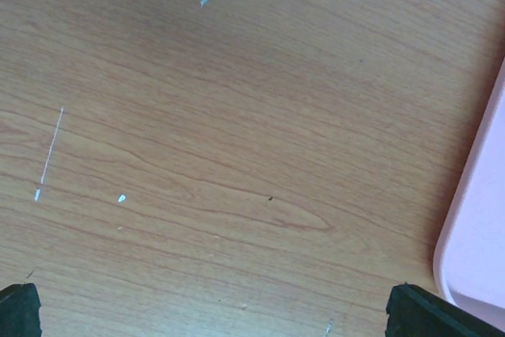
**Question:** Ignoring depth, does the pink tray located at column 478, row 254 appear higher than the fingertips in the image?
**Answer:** yes

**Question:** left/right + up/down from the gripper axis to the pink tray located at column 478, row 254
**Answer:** right: 14.5 cm, then down: 5.5 cm

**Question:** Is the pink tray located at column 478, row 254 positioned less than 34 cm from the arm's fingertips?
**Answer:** yes

